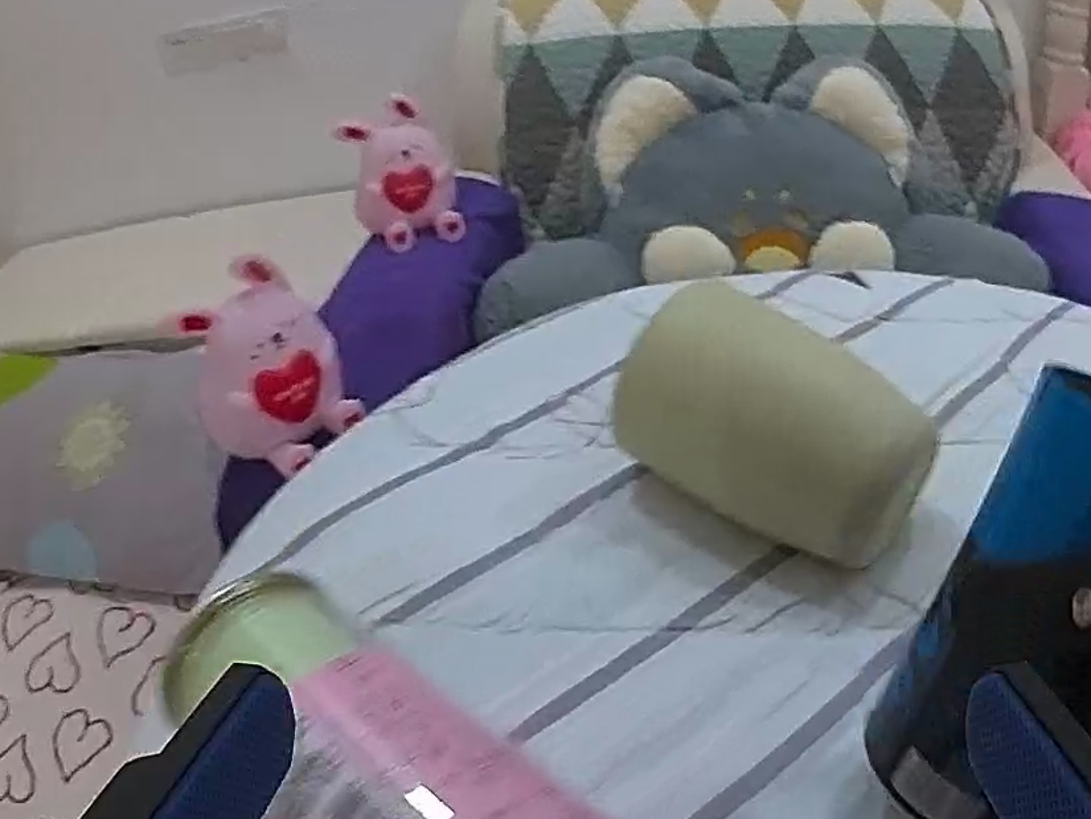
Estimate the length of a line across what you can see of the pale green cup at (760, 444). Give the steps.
True size ≈ 7.5 cm
Opposite edges: (718, 516), (824, 336)
Apparent size = √((824 − 718)² + (516 − 336)²) = 209 px
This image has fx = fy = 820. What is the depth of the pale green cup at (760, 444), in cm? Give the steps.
Distance = focal length × true size / apparent size = 820 × 7.5 / 209 = 29.4 cm
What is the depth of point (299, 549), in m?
0.308
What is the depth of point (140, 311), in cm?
104.3
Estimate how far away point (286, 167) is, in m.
1.247
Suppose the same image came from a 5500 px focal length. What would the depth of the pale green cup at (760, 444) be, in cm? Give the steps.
Distance = focal length × true size / apparent size = 5500 × 7.5 / 209 = 197.4 cm
